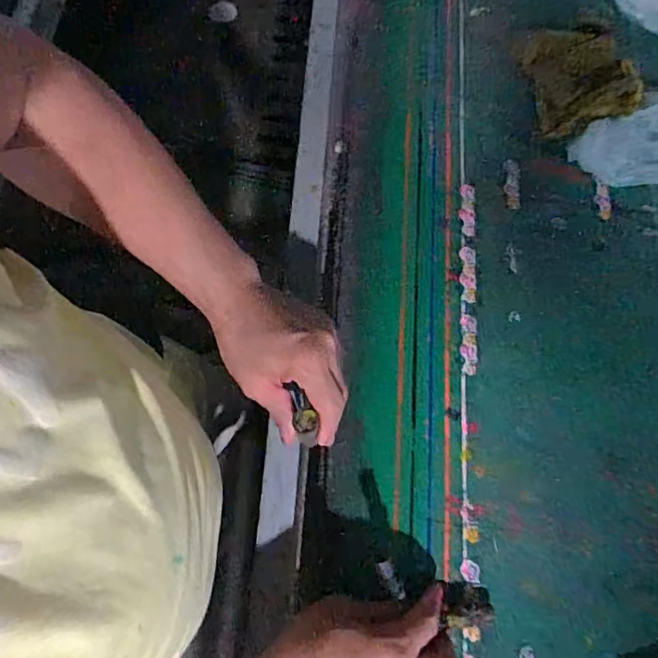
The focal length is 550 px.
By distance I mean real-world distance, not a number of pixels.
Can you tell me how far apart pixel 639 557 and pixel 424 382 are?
0.799 feet

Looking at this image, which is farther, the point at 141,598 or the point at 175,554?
the point at 175,554

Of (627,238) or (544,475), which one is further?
(627,238)

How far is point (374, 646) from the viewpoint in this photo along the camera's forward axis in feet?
1.368

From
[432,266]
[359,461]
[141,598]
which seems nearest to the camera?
[141,598]

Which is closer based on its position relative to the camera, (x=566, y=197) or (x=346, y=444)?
(x=346, y=444)

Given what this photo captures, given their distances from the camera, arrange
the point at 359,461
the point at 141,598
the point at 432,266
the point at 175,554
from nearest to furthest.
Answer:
the point at 141,598
the point at 175,554
the point at 359,461
the point at 432,266

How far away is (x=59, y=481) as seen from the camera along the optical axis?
0.258 metres

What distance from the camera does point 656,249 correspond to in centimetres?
63.7

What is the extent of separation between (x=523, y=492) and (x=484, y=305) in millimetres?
182

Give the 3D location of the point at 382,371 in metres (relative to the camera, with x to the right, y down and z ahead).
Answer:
(0.051, 0.043, 0.572)

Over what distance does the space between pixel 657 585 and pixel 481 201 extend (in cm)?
39.8

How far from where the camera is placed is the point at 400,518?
518 mm

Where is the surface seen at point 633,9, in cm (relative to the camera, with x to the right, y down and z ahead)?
(36.6, -38.9, 69.2)

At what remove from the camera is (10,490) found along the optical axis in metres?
0.227

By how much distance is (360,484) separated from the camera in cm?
53.0

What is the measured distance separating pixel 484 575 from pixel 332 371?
9.37 inches

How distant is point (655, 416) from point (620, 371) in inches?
2.03

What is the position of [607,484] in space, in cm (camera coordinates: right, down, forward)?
(25.8, 14.5, 55.7)

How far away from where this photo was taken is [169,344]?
24.79 inches

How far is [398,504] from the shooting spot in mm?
523

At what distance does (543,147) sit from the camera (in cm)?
64.2

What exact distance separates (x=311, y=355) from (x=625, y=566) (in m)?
0.359
